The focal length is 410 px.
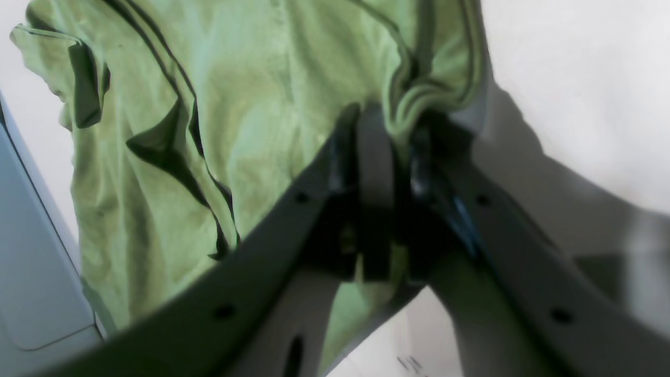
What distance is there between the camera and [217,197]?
0.204 meters

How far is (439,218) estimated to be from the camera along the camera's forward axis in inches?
3.25

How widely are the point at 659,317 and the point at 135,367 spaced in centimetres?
10.1

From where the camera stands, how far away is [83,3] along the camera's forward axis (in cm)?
25.3

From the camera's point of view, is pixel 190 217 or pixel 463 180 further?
pixel 190 217

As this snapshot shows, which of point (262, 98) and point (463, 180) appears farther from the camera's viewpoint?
point (262, 98)

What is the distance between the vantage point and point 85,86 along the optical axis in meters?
0.318

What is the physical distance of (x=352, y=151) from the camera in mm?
100

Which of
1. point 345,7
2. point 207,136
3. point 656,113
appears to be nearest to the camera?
point 656,113

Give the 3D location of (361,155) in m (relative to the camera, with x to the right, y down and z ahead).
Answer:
(0.007, -0.008, 0.096)

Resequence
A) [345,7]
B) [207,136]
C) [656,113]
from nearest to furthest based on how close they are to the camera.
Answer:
[656,113]
[345,7]
[207,136]

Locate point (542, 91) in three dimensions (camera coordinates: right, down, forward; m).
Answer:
(0.048, -0.023, 0.089)

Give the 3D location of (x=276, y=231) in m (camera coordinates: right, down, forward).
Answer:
(-0.010, 0.008, 0.075)

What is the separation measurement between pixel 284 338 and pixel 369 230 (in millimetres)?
31

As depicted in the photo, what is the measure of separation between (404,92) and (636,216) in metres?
0.060

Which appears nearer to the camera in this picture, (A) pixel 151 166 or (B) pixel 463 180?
(B) pixel 463 180

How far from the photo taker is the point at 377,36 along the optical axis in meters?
0.105

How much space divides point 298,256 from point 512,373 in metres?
0.038

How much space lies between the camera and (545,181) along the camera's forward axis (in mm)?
95

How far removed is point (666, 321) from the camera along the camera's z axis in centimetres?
8.3

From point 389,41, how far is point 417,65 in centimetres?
1.0

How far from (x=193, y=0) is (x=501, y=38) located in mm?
129

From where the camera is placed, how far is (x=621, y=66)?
7.5 cm
